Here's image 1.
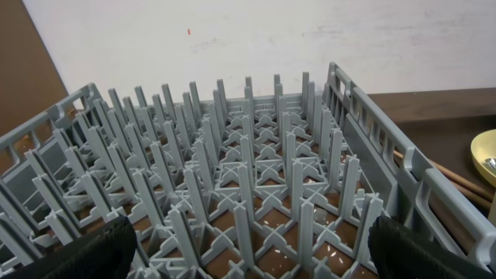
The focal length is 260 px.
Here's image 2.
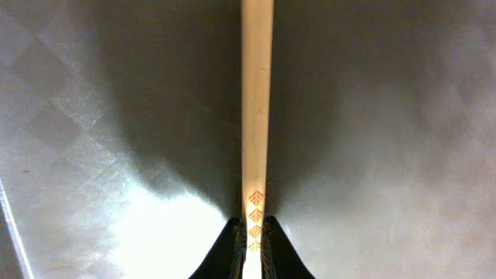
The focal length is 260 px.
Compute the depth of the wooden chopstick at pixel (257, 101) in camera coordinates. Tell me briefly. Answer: 7.5 cm or so.
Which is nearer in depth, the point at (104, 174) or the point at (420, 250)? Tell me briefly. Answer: The point at (104, 174), by the look of it.
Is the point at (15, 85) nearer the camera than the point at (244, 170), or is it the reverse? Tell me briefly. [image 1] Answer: The point at (244, 170) is nearer.
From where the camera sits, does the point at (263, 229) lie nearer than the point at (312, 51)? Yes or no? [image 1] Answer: Yes.
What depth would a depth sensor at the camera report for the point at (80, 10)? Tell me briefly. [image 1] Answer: It's about 55.5 cm away.
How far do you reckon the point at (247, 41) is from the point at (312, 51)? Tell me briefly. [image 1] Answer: My estimate is 14.3 cm.
